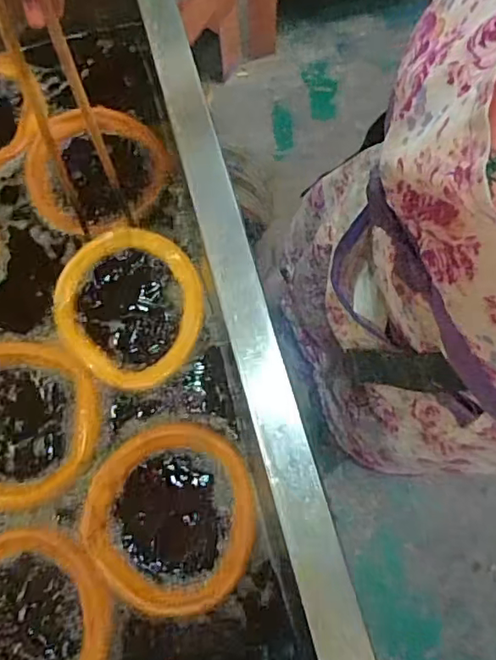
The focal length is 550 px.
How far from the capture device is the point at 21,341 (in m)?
0.585

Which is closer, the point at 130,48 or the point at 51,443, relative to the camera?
the point at 51,443

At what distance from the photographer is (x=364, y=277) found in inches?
20.89

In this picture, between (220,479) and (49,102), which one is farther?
(49,102)

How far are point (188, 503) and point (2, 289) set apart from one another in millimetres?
309

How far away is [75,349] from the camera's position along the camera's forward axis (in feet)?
1.915

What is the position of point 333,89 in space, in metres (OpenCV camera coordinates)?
(0.234, -0.676, 1.500)

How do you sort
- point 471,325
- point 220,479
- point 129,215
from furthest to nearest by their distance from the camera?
point 129,215, point 220,479, point 471,325

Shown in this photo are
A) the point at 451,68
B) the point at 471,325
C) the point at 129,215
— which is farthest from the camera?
the point at 129,215

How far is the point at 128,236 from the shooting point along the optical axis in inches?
23.79

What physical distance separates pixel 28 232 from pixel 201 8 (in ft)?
2.976

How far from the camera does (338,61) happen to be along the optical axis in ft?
4.990

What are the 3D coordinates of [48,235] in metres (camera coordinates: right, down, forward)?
(-0.229, -0.111, 0.622)

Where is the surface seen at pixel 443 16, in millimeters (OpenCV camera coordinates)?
(83, -136, 231)

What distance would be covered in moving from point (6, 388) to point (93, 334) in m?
0.105

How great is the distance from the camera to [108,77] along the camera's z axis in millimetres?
679

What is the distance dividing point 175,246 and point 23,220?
0.185 meters

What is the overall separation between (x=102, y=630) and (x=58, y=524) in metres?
0.102

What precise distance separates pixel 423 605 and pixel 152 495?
0.915 meters

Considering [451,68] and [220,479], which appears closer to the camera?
[451,68]

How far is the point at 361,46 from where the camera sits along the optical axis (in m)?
1.539

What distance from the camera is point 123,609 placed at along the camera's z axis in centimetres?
52.5

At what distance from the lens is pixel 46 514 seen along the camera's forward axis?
0.547m
